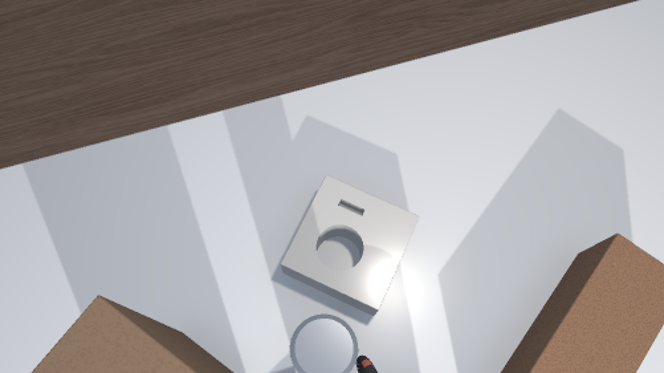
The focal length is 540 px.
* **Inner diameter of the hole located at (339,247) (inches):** 1.9 inches
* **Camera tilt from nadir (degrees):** 21 deg
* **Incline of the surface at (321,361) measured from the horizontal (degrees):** 0 deg
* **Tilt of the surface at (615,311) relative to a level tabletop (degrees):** 0 deg
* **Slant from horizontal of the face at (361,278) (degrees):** 0 deg
